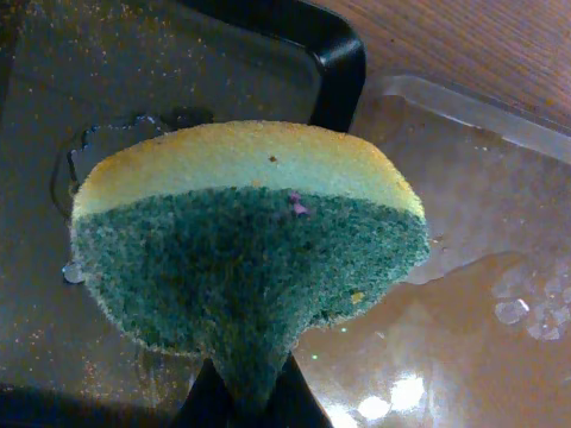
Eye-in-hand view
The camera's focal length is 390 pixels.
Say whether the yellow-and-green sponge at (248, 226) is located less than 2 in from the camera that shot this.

Nope.

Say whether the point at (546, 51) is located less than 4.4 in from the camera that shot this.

Nope.

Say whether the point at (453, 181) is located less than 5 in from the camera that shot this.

Nope.

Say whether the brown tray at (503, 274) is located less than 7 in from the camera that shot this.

Nope.

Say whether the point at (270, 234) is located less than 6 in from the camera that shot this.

Yep.

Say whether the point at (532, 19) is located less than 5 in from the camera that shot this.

Nope.

